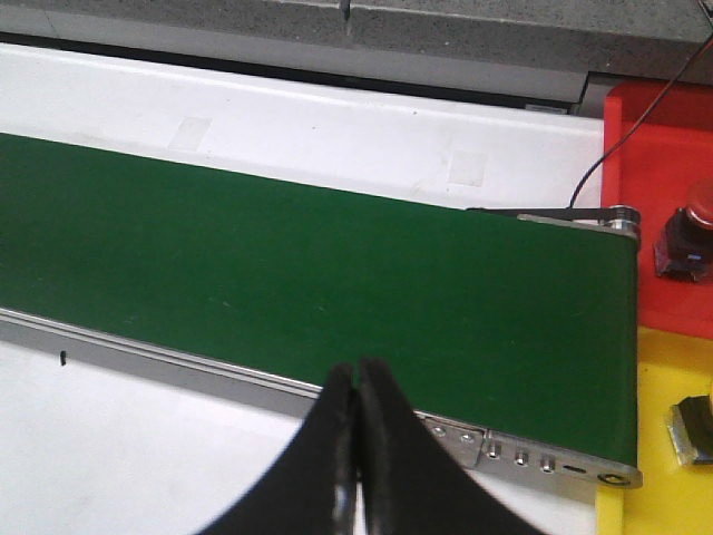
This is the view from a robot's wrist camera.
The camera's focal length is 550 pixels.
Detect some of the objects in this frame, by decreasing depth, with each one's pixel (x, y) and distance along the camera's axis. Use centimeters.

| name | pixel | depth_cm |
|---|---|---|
| black metal part | [683, 251] | 38.5 |
| black metal part | [601, 214] | 37.2 |
| yellow bin | [673, 498] | 33.0 |
| black metal part | [696, 414] | 32.9 |
| green conveyor belt | [524, 329] | 32.7 |

